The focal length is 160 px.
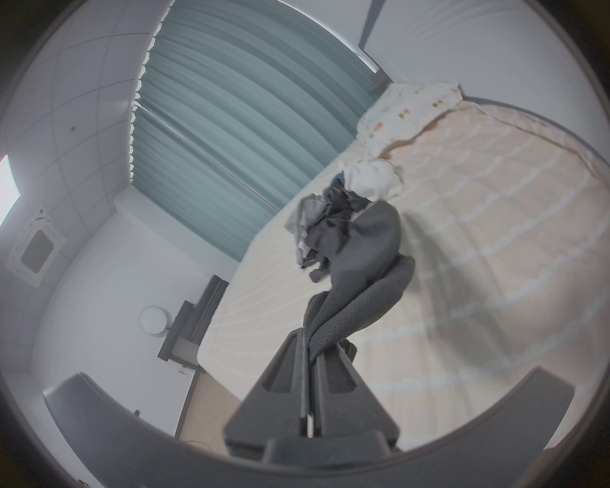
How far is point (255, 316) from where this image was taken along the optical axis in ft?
2.126

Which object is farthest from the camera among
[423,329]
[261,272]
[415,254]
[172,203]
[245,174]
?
[172,203]

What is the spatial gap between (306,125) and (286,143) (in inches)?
10.42

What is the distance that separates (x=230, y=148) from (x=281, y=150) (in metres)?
0.592

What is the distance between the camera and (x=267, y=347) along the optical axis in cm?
45.7

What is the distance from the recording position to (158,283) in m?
2.250

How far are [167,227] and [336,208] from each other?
3.208 m

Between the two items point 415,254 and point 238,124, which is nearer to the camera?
point 415,254

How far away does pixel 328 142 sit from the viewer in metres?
1.386

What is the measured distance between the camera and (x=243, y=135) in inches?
56.61

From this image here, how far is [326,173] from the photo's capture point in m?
1.116

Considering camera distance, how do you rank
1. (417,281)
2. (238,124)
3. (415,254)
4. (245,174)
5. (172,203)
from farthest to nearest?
(172,203), (245,174), (238,124), (415,254), (417,281)

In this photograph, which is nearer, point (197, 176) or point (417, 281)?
point (417, 281)

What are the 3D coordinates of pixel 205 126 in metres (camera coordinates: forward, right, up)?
(1.381, -1.077, 1.269)

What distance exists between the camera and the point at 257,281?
904 mm

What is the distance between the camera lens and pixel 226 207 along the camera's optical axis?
218.7 cm

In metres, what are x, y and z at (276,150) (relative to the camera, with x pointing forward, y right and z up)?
(1.517, -0.281, 0.948)

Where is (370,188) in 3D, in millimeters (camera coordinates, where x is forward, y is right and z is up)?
(406, 176, 147)

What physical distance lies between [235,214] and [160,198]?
1.557 m

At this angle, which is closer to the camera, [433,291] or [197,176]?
[433,291]

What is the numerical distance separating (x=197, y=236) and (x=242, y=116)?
7.585 feet

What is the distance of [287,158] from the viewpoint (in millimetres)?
1567

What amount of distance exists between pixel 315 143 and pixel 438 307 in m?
1.611
